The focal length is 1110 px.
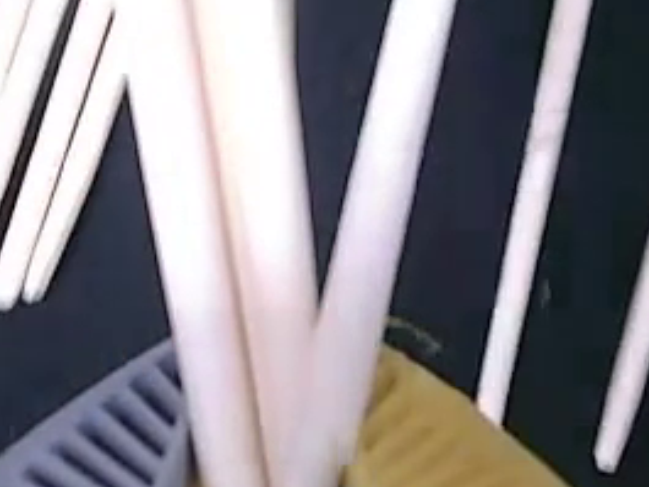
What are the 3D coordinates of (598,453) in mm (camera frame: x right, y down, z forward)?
(55, 42, 226)

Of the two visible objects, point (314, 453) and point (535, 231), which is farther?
point (535, 231)

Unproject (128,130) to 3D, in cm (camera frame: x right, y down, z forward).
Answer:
(-3.4, -2.0, 19.4)

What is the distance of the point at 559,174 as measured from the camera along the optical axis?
202 millimetres

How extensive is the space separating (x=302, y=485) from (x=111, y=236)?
0.10 m

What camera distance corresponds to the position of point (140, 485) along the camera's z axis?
0.344 feet

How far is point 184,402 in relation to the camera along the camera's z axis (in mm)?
118

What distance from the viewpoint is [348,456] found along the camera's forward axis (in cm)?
11.7

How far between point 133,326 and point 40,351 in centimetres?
1.9

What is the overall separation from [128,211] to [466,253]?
0.06 metres

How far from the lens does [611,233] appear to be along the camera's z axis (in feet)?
0.67

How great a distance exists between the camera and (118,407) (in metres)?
0.12

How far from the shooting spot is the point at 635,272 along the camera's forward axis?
20.8 centimetres

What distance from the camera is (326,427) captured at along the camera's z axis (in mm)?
117

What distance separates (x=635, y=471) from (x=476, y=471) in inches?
5.21

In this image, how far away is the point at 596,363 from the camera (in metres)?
0.22

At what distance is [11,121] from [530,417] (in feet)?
0.37

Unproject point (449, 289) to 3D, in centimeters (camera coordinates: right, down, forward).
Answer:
(2.4, 0.9, 21.2)

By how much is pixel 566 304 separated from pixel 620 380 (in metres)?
0.02
